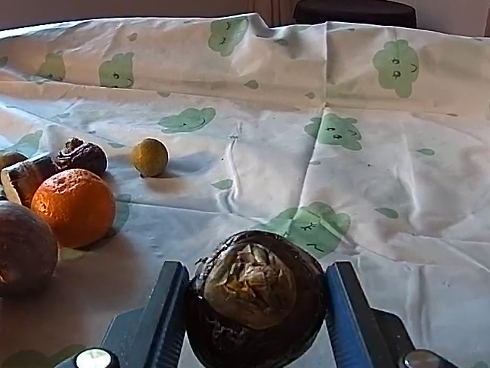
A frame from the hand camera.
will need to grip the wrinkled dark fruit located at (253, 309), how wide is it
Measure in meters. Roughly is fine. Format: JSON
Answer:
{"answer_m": 0.04}
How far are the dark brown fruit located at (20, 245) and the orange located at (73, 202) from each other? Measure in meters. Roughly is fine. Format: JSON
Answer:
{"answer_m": 0.05}
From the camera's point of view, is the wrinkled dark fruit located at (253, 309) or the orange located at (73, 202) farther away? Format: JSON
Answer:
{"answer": "orange"}
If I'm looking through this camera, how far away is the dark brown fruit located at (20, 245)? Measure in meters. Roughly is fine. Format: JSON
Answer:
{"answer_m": 0.18}
